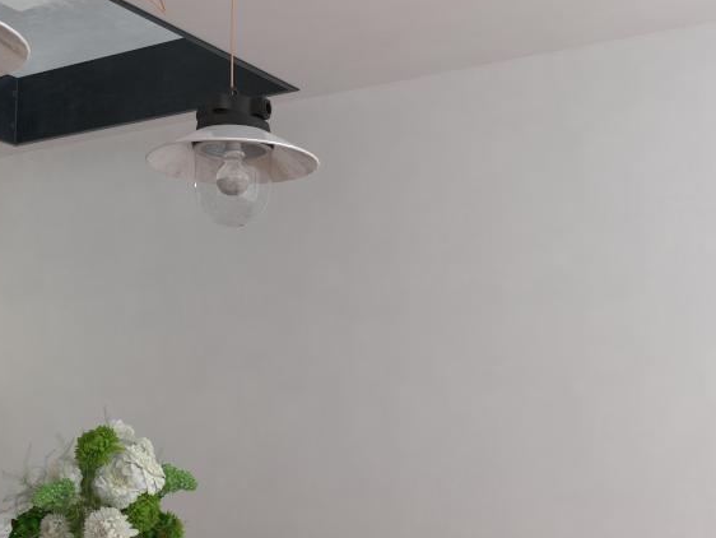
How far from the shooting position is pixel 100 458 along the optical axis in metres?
1.92

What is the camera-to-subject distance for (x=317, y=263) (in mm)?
4329

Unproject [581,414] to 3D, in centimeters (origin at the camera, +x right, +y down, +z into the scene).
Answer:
(74, 48, 371)

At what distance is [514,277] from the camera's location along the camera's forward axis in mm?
3904

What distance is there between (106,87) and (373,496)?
2.10m

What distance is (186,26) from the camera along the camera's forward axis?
3737 millimetres

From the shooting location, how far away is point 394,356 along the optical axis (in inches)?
161

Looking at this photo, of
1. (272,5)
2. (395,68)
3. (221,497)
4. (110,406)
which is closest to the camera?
(272,5)

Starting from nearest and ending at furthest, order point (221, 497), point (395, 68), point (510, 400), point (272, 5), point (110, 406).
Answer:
point (272, 5) < point (510, 400) < point (395, 68) < point (221, 497) < point (110, 406)

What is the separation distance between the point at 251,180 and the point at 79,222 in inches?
111

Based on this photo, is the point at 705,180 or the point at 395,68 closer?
the point at 705,180

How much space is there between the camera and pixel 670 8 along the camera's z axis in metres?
3.59

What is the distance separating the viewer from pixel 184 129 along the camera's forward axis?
4.77 meters

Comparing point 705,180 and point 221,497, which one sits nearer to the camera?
point 705,180

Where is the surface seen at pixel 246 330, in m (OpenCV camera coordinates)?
(-0.44, 0.25, 4.46)

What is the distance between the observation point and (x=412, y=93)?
4224 millimetres

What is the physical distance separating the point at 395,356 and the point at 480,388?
0.36 meters

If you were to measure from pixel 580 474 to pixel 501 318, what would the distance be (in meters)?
0.60

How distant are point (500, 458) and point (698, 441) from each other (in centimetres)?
67

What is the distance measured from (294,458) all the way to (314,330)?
1.61 feet

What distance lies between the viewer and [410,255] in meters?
4.13

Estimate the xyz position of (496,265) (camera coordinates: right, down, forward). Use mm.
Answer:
(481, -9, 3946)

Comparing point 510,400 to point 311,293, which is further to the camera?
point 311,293
